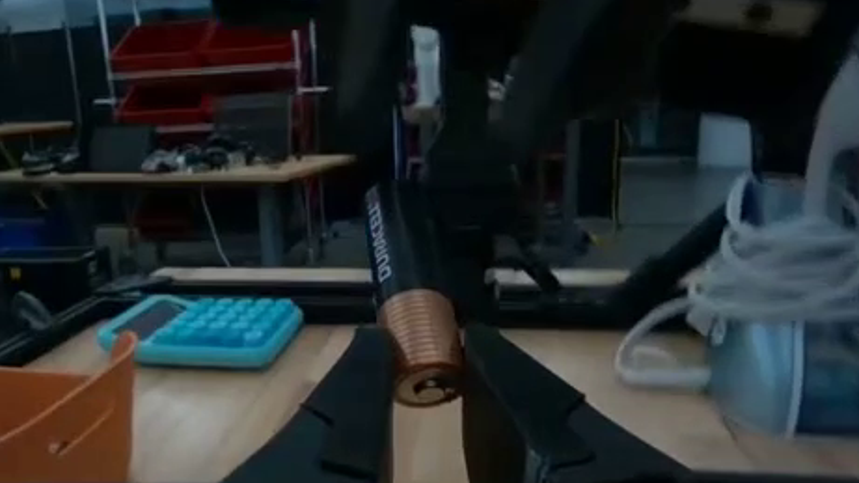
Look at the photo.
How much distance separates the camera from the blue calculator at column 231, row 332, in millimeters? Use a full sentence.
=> In this image, the depth of the blue calculator at column 231, row 332 is roughly 488 mm.
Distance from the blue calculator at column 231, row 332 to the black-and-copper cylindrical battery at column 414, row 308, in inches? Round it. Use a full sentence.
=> The black-and-copper cylindrical battery at column 414, row 308 and the blue calculator at column 231, row 332 sit about 16 in from each other.
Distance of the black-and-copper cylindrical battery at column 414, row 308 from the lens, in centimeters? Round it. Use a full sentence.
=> From the lens, the black-and-copper cylindrical battery at column 414, row 308 is about 11 cm away.
